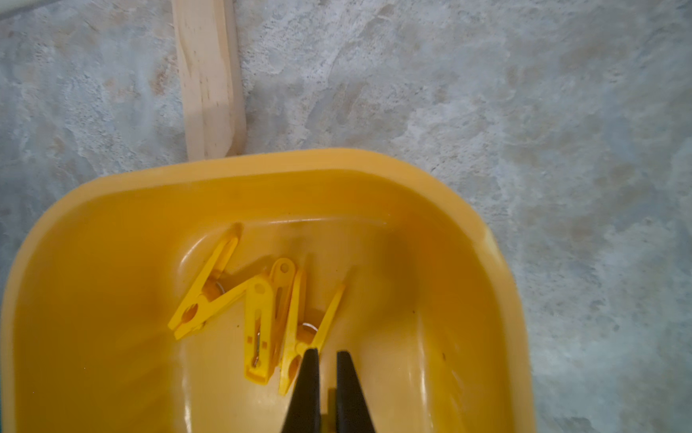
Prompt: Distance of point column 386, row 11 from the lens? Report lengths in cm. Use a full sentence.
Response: From where the picture was taken, point column 386, row 11 is about 13.7 cm away.

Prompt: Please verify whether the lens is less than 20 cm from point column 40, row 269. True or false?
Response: True

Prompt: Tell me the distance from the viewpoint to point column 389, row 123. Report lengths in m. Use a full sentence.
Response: From the viewpoint of this photo, point column 389, row 123 is 0.136 m away.

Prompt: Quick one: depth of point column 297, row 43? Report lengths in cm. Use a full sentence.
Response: In this image, the depth of point column 297, row 43 is roughly 14.3 cm.

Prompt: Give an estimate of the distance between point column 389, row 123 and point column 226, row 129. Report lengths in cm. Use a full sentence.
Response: Point column 226, row 129 lies at a distance from point column 389, row 123 of about 8.5 cm.

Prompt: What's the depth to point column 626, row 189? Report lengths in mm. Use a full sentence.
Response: From the viewpoint of this photo, point column 626, row 189 is 126 mm away.

